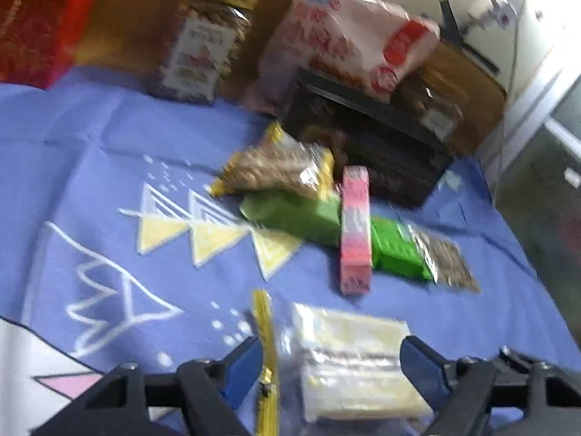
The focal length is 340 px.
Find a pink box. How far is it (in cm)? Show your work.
Position in the image: (356, 229)
Edges: (340, 230), (370, 231)
Apparent span = sqrt((370 - 340)^2 + (231 - 230)^2) = 30 px
True span: about 2.3 cm
Distance from the camera = focal length * true span / apparent span = 340 * 2.3 / 30 = 26.1 cm
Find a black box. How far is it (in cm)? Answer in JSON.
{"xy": [374, 142], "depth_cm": 34.5}
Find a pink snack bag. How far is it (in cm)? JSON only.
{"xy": [346, 32], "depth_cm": 37.2}
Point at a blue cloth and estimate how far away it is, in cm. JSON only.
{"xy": [99, 169], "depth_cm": 19.2}
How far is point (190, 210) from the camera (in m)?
0.222
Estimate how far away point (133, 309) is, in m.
0.148
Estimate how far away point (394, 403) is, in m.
0.155
